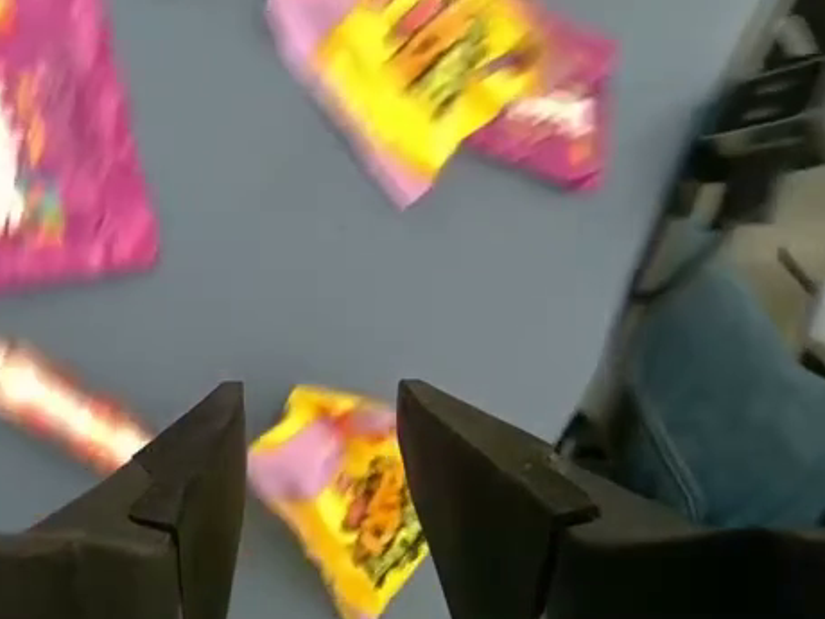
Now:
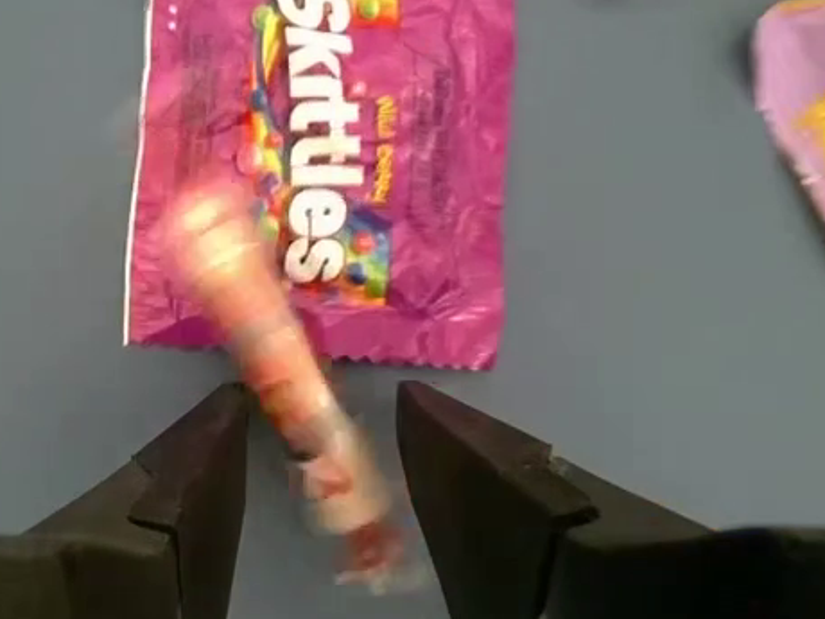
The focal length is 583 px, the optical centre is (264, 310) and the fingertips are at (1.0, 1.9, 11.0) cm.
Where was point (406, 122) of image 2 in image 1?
[46, 90]
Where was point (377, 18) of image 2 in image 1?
out of view
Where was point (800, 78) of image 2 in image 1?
[302, 33]
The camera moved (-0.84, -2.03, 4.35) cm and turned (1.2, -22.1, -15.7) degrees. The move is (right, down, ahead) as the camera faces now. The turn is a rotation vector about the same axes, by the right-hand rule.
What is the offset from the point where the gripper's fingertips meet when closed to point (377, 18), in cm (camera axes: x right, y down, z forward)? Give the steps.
In image 1: out of view, so can't triangulate
Depth ~ 11.3 cm
Right of the camera = (x - centre x) * depth / focal length = (377 - 264) * 11.3 / 583 = 2.2 cm
Down from the camera = (y - centre y) * depth / focal length = (18 - 310) * 11.3 / 583 = -5.7 cm
Offset = (right, down, depth) - fingertips = (2.2, -5.7, 11.3) - (1.0, 1.9, 11.0) = (1.2, -7.6, 0.3) cm
Would closing now pinch that exact spot? no
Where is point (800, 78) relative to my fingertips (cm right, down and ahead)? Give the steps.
In image 1: (302, 33)
Lens distortion: small
Corrected for the turn = (302, 33) rotated by (-1.2, 22.1, 15.7) degrees = (628, 68)
Shift in x = 628 - 800 = -172 px
Pixels from centre = 628 - 264 = 364 px
Depth = (focal length * move right - pixels from centre * move ahead) / shift = (583 * (-0.84) - 364 * 4.35) / (-172) = (-489.72 - 1583.4) / (-172) = -2073.12 / (-172) = 12.1 cm
Right of the camera ~ 11.3 cm
Down from the camera ~ -4.8 cm
Offset = (right, down, depth) - fingertips = (11.3, -4.8, 12.1) - (1.0, 1.9, 11.0) = (10.3, -6.7, 1.1) cm
Would closing now pinch that exact spot? no
